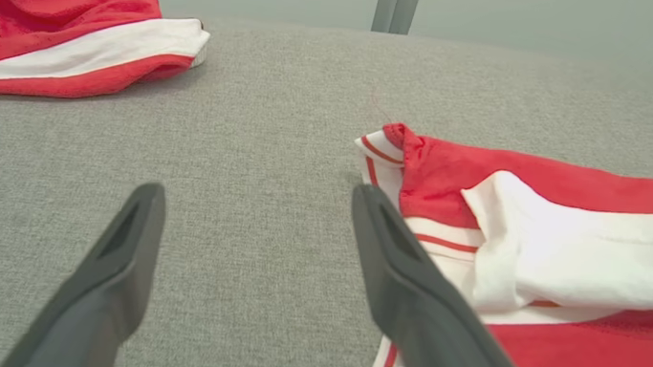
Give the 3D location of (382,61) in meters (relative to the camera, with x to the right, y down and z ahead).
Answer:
(0.050, -0.110, 0.431)

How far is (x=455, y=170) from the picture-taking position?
262 mm

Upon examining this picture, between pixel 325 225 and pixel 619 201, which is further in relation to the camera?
pixel 619 201

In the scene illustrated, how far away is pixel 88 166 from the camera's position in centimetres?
25.8

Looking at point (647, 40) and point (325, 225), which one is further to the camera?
point (647, 40)

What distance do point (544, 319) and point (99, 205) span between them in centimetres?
22.7

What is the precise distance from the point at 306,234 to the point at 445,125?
0.155 m

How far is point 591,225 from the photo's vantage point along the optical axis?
0.254 meters

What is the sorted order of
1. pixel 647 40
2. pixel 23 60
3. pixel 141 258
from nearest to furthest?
1. pixel 141 258
2. pixel 23 60
3. pixel 647 40

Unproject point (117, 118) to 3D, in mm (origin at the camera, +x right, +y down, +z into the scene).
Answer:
(-141, -45, 296)

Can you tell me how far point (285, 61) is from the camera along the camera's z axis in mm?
398

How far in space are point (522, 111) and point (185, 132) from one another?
0.260 meters

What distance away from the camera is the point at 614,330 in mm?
238

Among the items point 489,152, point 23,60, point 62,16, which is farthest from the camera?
point 62,16

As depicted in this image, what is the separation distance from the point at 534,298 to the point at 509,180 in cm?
5.9

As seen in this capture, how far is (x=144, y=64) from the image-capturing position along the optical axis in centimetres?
30.7

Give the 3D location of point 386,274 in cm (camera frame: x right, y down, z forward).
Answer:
(1.0, 1.6, 8.5)

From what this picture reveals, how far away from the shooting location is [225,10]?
78.3 cm

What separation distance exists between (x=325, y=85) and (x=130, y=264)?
1.021 ft

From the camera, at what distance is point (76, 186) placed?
245mm

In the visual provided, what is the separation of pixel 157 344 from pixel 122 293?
0.447 ft

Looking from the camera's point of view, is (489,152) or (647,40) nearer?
(489,152)

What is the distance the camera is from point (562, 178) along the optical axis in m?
0.284
